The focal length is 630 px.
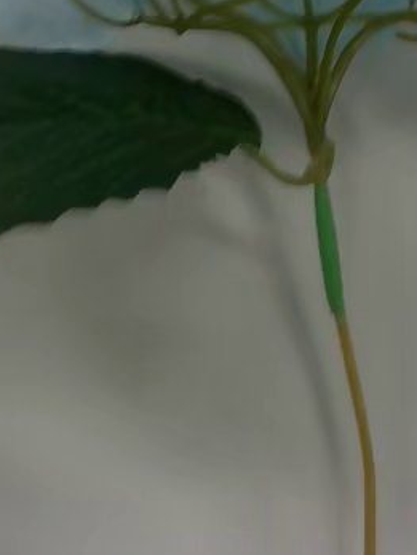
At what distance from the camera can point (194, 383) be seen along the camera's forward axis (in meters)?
0.17

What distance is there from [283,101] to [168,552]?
0.12 meters

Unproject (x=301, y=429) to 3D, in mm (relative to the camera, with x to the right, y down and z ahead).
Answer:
(25, 41, 179)

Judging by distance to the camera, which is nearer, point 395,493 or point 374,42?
point 374,42

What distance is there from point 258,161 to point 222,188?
0.039 feet

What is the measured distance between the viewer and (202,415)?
172mm

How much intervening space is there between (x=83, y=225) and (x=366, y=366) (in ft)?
0.28

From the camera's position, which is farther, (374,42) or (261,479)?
(261,479)

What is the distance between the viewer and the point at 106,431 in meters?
0.17

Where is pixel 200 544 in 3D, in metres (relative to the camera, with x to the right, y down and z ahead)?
(-0.002, 0.072, 0.180)

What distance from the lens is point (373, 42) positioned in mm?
159

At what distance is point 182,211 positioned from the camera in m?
0.16

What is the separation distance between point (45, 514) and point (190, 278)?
0.07m

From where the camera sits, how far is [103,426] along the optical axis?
16.7 centimetres

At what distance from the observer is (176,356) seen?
0.17m

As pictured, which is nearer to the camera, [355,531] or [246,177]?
[246,177]

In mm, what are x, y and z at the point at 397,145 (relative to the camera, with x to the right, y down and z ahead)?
(51, -36, 166)

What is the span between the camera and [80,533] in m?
0.17

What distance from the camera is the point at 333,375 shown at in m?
0.18
